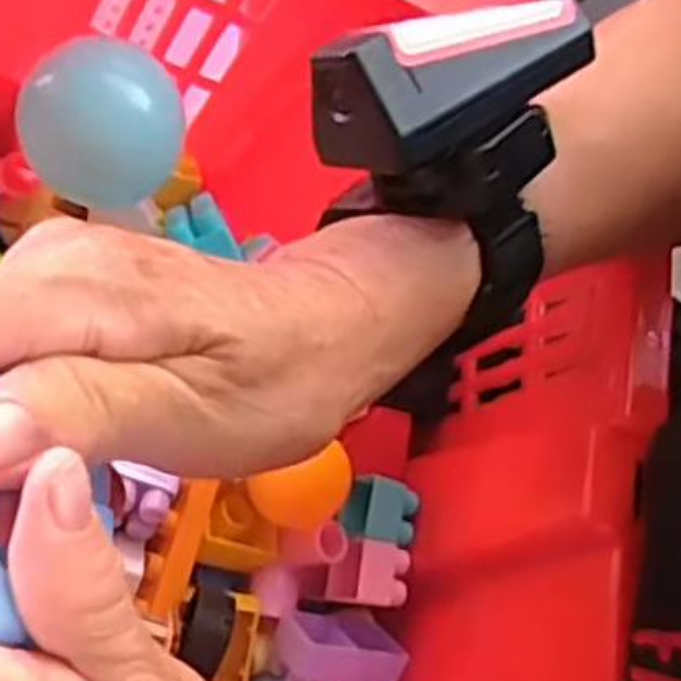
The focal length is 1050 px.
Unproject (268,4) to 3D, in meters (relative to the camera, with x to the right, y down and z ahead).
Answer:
(-0.024, -0.114, 0.366)

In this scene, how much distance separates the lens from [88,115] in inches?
14.32

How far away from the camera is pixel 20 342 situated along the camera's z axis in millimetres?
198

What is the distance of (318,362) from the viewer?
237 mm

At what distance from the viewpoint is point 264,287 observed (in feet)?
0.775

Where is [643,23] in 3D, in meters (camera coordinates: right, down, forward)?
(0.086, -0.090, 0.310)

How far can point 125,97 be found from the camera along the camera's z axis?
1.189ft

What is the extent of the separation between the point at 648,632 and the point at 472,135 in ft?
0.466

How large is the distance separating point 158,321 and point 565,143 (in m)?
0.140

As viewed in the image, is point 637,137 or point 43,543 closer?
point 43,543

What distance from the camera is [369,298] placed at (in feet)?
0.843

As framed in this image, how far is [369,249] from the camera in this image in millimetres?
266

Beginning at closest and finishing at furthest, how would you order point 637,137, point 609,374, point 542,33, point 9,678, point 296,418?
point 9,678, point 296,418, point 542,33, point 637,137, point 609,374

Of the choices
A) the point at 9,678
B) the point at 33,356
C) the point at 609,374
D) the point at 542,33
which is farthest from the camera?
the point at 609,374

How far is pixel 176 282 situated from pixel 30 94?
0.599 ft

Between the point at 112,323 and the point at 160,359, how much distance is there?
0.042 ft

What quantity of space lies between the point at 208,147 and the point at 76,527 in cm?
25.8

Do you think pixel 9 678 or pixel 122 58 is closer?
pixel 9 678

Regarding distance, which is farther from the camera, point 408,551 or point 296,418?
point 408,551

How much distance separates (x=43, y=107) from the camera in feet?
1.194

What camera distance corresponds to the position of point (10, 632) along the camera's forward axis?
0.609 ft

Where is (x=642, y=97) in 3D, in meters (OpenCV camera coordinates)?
(0.084, -0.067, 0.301)

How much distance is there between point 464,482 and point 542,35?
0.173 m
